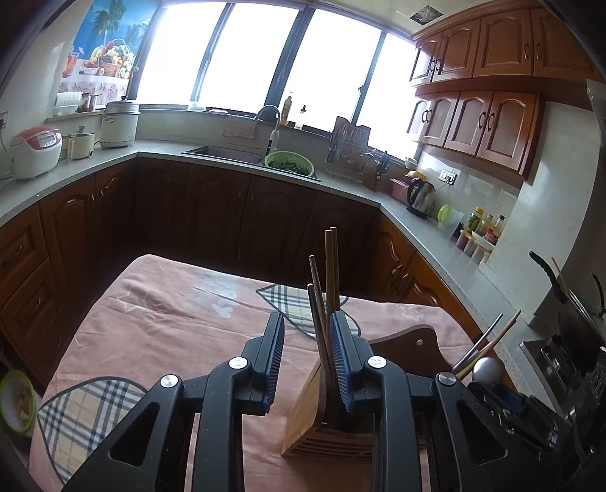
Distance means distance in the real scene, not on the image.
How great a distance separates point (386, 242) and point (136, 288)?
1.132 m

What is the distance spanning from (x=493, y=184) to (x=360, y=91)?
1.216 m

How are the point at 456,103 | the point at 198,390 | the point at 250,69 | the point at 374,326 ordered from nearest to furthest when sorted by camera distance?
the point at 198,390, the point at 374,326, the point at 456,103, the point at 250,69

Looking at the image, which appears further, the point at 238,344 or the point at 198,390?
the point at 238,344

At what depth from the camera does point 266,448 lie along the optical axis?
19.7 cm

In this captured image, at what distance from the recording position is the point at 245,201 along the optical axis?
4.037 ft

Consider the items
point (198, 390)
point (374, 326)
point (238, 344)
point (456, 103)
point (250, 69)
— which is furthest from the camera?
point (250, 69)

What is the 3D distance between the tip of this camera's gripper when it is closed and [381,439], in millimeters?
89

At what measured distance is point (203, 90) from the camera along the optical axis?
1.392 m

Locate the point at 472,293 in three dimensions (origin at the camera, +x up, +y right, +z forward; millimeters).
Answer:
(-117, 549, 621)

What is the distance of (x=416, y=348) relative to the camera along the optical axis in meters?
0.171

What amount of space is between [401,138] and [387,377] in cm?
211.3

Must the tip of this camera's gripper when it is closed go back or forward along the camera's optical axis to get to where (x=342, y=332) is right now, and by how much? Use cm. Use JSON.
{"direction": "back", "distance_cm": 3.8}

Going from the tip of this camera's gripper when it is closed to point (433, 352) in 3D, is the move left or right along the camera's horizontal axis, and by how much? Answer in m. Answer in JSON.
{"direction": "right", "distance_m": 0.112}

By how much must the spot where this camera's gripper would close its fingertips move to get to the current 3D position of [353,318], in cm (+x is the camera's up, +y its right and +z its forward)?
(-8.6, 9.7, 32.4)

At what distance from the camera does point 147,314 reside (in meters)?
0.298

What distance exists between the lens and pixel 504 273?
73.6cm

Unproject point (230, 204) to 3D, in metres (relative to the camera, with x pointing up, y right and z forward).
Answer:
(0.299, -0.411, 1.233)

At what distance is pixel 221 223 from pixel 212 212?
0.082 meters

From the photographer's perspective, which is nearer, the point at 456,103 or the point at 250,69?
the point at 456,103

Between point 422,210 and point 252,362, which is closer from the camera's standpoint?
point 252,362

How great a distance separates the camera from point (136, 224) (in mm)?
1225

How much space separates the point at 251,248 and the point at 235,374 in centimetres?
135.9

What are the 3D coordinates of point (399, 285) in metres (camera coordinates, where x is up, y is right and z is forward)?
(-0.125, 0.434, 1.015)

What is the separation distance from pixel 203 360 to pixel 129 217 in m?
1.383

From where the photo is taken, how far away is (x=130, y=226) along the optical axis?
1210 mm

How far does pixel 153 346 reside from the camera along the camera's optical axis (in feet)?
0.843
